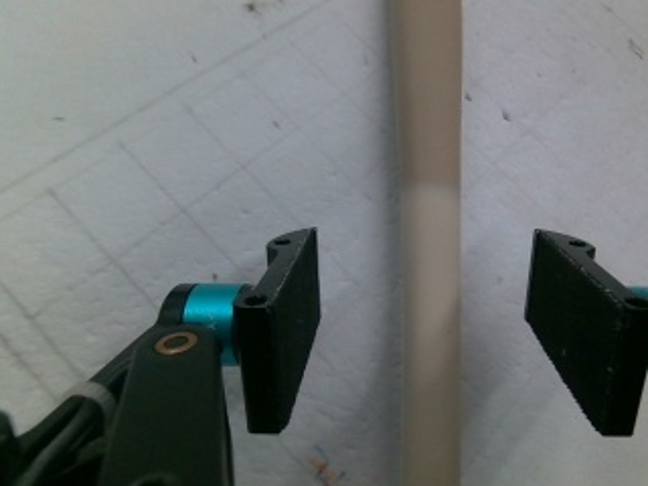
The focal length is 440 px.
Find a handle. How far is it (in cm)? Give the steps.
Location: (430, 152)
Endpoints: (401, 243), (460, 243)
Size in pixels = 460 − 401 = 59 px
True size ≈ 1.6 cm
Distance = focal length × true size ÷ size in pixels = 440 × 1.6 ÷ 59 = 11.9 cm
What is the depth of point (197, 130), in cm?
12.2
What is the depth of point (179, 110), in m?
0.123
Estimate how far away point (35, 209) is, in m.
0.106
